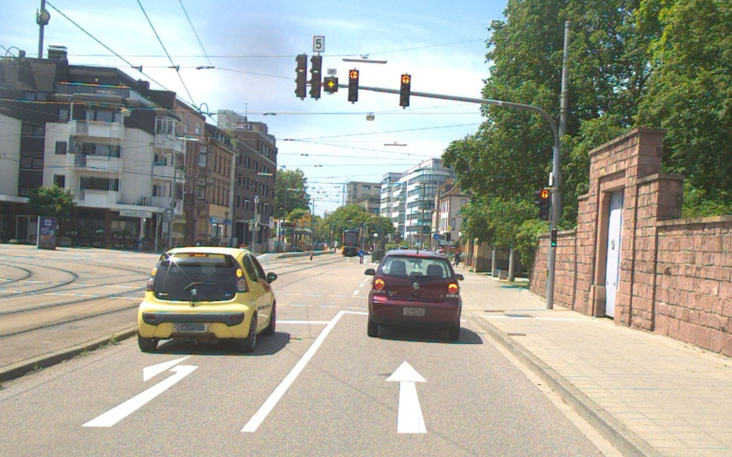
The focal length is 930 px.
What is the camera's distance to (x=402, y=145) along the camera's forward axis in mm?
69036

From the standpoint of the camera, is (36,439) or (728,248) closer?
(36,439)

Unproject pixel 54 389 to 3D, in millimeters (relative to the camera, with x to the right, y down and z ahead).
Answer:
(-3246, 1604, 9905)

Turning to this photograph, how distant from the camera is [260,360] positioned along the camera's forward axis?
12.4m

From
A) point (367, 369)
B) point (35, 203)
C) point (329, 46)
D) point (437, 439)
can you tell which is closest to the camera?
point (437, 439)

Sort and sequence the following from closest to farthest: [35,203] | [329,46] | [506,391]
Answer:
[506,391] < [329,46] < [35,203]

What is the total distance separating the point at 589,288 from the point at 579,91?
1311cm

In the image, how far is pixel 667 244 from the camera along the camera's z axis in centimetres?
1645

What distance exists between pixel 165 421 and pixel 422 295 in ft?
25.7

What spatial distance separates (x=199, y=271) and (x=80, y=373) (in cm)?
273

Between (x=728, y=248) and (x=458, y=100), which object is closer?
(x=728, y=248)

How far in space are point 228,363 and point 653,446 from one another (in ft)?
22.2

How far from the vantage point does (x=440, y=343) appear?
15200 mm

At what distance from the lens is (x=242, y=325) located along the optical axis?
13131 millimetres

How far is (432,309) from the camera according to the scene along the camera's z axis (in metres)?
15.5

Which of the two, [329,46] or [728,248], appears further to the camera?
[329,46]

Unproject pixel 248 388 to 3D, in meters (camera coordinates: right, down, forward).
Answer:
(-1.27, 1.65, 10.08)

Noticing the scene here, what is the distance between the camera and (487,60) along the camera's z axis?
4150cm

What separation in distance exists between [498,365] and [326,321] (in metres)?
6.43

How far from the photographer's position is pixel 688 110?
77.9ft

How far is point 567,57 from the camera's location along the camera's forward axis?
34.7 meters

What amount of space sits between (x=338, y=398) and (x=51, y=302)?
42.3 feet

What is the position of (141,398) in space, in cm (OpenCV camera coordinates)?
(-223, 162, 937)
